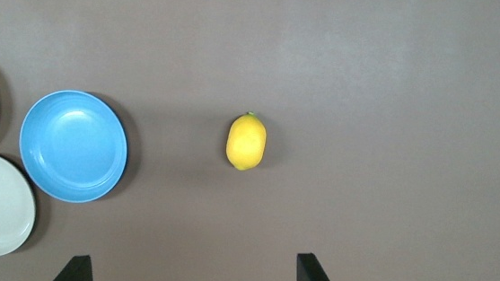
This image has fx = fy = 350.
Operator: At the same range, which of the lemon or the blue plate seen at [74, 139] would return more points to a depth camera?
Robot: The blue plate
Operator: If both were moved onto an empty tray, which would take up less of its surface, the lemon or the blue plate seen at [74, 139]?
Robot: The lemon
